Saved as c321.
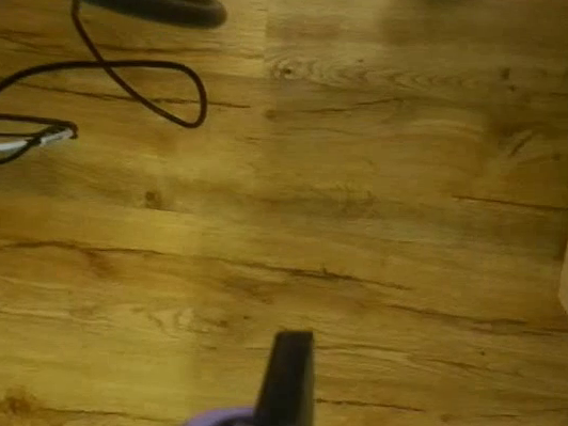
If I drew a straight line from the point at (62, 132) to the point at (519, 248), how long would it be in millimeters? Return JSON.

{"estimate_mm": 543}

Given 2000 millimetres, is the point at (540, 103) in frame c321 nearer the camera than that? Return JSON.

{"estimate": true}

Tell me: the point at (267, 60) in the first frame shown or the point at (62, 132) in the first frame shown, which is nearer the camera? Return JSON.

{"estimate": "point at (62, 132) in the first frame shown"}

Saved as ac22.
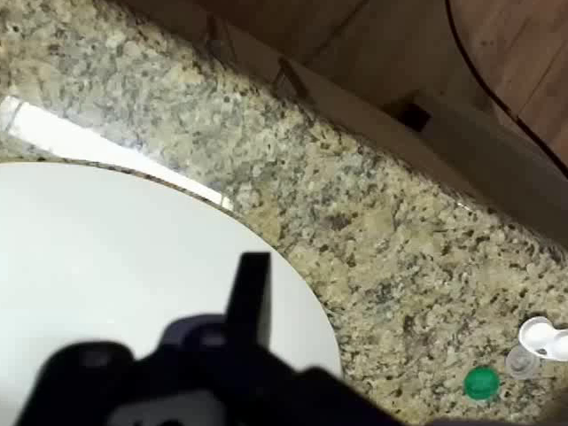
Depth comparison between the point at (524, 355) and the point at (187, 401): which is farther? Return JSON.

{"estimate": "point at (524, 355)"}

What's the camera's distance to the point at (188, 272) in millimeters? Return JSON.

{"estimate_mm": 523}

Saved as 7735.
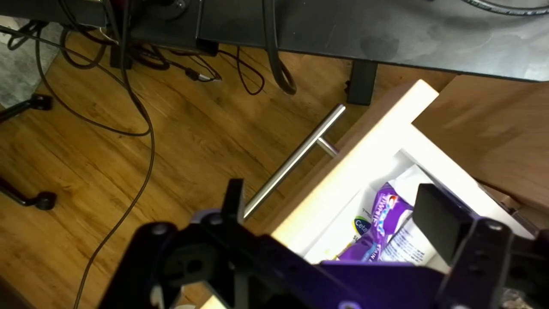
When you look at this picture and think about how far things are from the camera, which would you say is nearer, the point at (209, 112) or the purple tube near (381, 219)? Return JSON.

{"estimate": "purple tube near (381, 219)"}

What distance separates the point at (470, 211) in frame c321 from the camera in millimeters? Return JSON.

{"estimate_mm": 901}

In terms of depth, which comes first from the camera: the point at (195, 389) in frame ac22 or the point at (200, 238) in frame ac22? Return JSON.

{"estimate": "point at (195, 389) in frame ac22"}

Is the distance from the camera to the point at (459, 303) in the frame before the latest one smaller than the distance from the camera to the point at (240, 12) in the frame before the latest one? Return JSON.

{"estimate": true}

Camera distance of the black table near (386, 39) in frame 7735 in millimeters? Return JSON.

{"estimate_mm": 306}

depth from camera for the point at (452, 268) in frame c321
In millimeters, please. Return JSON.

{"estimate_mm": 916}

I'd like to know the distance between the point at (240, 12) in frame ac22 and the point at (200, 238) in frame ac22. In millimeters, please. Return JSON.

{"estimate_mm": 924}

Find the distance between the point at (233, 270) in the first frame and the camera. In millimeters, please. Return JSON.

{"estimate_mm": 971}

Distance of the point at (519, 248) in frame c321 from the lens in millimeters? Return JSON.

{"estimate_mm": 897}

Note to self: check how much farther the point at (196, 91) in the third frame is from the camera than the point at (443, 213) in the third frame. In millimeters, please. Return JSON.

{"estimate_mm": 912}

